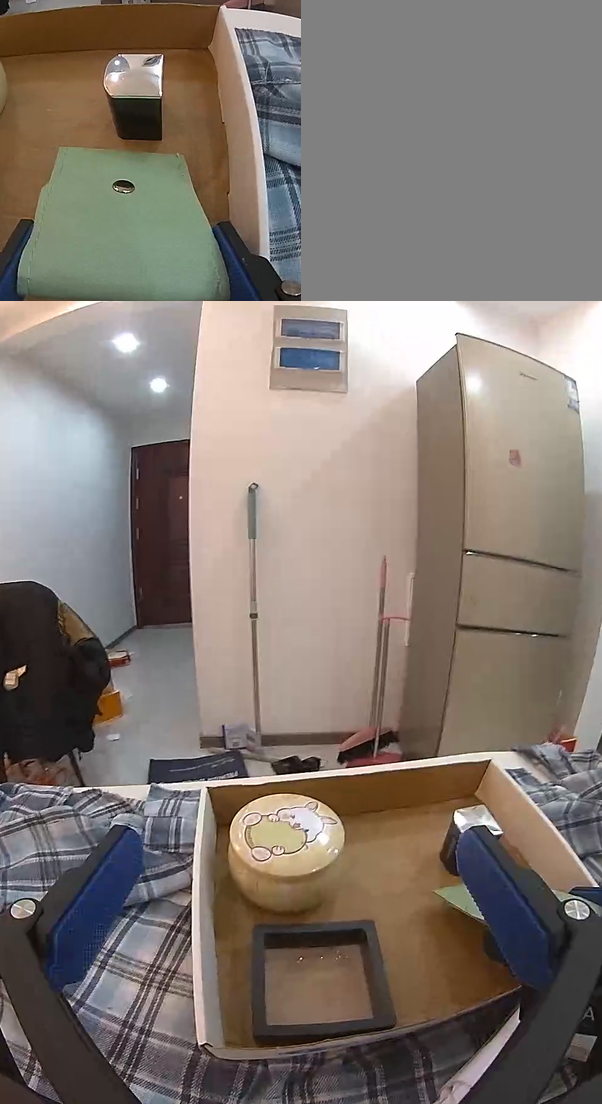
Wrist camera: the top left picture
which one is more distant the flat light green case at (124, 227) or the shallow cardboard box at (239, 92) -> the shallow cardboard box
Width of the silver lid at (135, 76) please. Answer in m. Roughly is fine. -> 0.03 m
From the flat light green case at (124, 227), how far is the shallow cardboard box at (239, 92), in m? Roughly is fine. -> 0.09 m
